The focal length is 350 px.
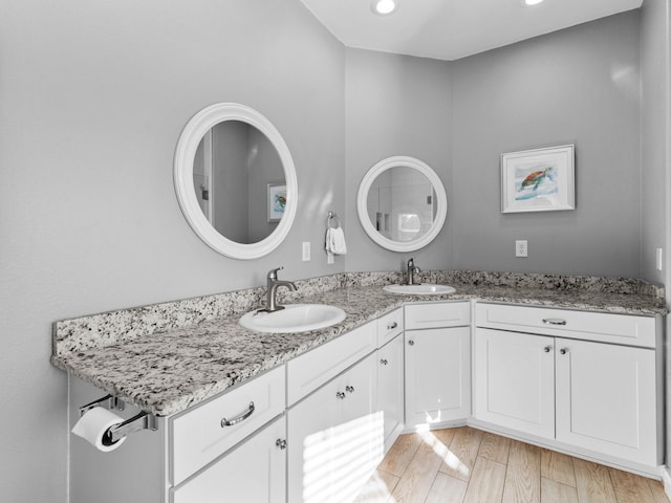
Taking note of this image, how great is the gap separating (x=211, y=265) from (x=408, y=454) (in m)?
1.47

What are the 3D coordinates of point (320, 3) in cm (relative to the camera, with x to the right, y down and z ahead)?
(-9, -152, 212)

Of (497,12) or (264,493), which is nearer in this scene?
(264,493)

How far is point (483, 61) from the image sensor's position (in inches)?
104

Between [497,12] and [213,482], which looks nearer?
[213,482]

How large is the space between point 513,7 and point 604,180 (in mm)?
1235

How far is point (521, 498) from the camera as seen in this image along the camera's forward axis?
1584 millimetres

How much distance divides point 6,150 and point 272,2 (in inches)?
59.5

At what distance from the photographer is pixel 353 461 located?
151cm

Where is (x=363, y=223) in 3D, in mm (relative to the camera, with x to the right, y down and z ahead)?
(205, -205, 2557)

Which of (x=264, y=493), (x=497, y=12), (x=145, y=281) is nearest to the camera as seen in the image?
(x=264, y=493)

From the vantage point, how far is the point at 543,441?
1936 millimetres

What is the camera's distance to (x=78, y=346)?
1048mm

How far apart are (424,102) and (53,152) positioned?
8.00 ft

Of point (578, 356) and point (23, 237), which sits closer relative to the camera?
point (23, 237)

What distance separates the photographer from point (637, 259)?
7.04 ft

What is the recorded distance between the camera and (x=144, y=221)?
1.26 meters

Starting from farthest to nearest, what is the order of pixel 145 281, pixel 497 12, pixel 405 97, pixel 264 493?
pixel 405 97
pixel 497 12
pixel 145 281
pixel 264 493

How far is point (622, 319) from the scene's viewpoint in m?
1.71

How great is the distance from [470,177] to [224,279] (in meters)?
2.05

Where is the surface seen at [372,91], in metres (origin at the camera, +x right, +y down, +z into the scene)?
(0.28, -1.20, 2.61)

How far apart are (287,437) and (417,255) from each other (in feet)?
5.98

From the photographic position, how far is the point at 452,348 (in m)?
2.10
